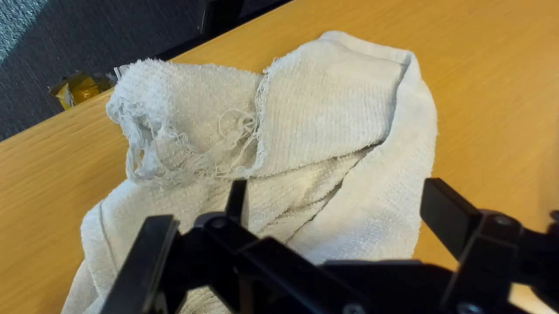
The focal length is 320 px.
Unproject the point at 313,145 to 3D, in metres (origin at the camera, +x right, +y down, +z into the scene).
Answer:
(0.029, -0.010, 0.268)

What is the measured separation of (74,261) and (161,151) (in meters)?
0.111

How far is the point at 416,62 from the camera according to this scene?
0.297 metres

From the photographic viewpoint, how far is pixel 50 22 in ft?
2.980

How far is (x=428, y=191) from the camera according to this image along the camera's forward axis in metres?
0.155

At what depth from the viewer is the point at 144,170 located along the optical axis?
208mm

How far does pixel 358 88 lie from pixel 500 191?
8.14 inches

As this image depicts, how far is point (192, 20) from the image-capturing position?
3.301 feet

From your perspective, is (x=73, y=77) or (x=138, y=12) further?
(x=138, y=12)

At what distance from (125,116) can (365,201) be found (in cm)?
20.9

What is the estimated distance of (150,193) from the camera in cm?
21.5

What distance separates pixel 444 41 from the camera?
33.7 cm

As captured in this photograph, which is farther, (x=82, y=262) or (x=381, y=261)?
(x=82, y=262)

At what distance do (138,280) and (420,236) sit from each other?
11.66 inches

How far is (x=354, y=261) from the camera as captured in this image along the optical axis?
0.323ft

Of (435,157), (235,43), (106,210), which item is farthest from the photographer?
(435,157)

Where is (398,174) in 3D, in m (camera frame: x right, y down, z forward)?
(0.109, 0.015, 0.295)

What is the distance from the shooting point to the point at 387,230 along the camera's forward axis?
0.285 m

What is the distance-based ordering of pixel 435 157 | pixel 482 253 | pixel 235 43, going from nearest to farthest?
pixel 482 253 < pixel 235 43 < pixel 435 157

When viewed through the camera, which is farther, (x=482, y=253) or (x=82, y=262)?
(x=82, y=262)

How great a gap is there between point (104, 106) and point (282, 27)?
16.3 cm

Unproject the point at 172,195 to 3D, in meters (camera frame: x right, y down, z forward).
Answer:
(-0.074, 0.026, 0.224)

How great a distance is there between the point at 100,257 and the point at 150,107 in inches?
4.06
